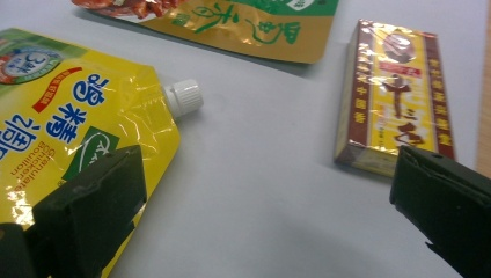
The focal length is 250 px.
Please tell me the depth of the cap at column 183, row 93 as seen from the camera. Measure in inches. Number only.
6.5
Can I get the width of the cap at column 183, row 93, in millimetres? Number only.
22
